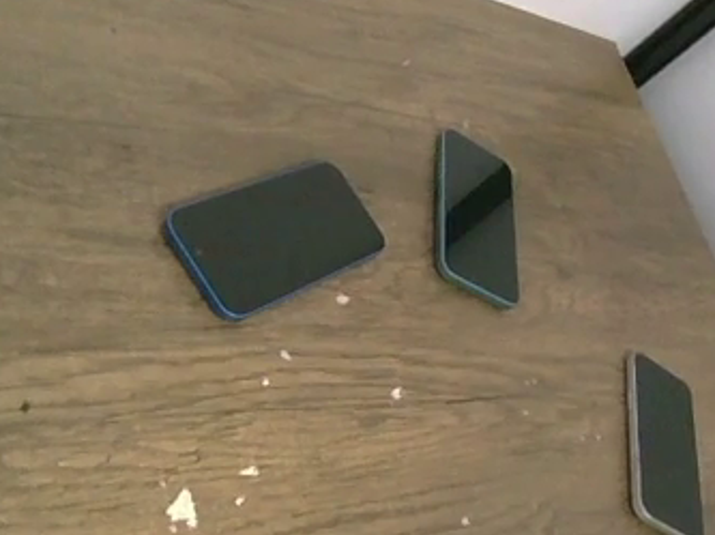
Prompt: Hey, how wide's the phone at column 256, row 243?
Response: Somewhere near 7.3 centimetres.

